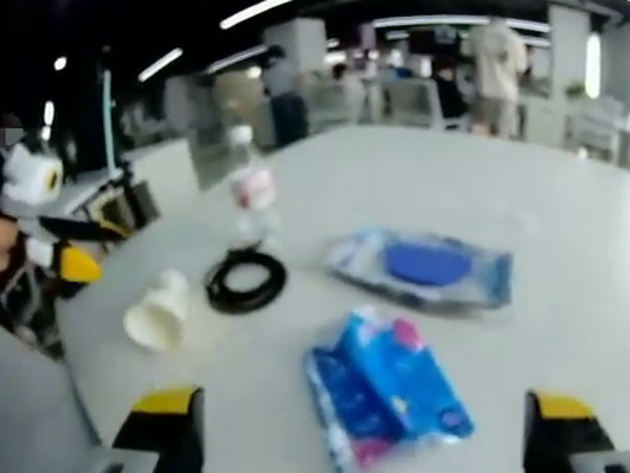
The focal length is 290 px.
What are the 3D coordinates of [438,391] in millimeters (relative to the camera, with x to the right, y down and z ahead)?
(94, 121, 195)

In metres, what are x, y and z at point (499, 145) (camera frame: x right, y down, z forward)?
(0.553, -0.296, 0.755)

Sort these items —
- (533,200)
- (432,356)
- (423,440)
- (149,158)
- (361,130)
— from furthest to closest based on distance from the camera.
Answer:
(149,158)
(361,130)
(533,200)
(432,356)
(423,440)

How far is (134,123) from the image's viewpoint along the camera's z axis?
429.6 cm

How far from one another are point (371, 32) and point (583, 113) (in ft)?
8.008

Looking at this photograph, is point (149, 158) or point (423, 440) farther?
point (149, 158)

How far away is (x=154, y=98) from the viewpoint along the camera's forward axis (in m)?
4.379

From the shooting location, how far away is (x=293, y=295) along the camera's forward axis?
0.342 metres

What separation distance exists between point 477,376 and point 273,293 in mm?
235

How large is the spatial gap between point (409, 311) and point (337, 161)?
0.548 m

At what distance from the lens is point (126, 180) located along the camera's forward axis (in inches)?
27.94

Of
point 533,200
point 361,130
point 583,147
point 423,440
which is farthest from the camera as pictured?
point 583,147

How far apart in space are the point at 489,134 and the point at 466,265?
261.0cm

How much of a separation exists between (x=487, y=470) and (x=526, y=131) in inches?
124.65

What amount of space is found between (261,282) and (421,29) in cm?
350.6

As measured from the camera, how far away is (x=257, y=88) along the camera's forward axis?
15.957 feet

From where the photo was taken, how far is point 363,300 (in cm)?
31.3

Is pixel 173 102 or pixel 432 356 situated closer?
pixel 432 356

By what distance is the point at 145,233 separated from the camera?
1.979 ft

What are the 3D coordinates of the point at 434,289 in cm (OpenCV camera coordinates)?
(12.3, 5.4, 28.7)

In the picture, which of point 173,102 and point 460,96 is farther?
point 173,102

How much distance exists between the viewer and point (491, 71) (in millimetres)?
1879

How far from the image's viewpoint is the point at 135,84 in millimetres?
4078
